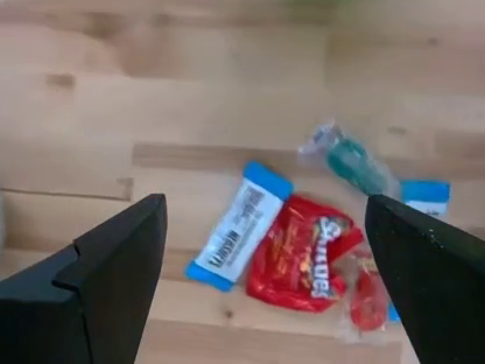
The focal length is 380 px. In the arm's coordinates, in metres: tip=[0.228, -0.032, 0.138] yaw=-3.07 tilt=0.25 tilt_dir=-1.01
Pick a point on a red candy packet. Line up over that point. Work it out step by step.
Red candy packet: pixel (295, 281)
Going straight down, the gripper lands at: (284, 148)
Gap right in the picture ≈ 0.009 m
Gap up in the picture ≈ -0.089 m
Picture right, in the arm's axes = (cos(yaw), sin(yaw)) = (cos(-3.07), sin(-3.07)) = (-0.997, -0.072)
Picture up, in the arm's axes = (-sin(yaw), cos(yaw)) = (0.072, -0.997)
Move = gap right * picture right + gap up * picture up = 0.009 * (-0.997, -0.072) + (-0.089) * (0.072, -0.997) = (-0.015, 0.088) m
New position = tip + move = (0.228, -0.032) + (-0.015, 0.088) = (0.213, 0.056) m
Length of the move = sqrt((-0.015)^2 + 0.088^2) = 0.089 m
Lined up before the move (within 0.02 m)? 0.089 >= 0.02, so no
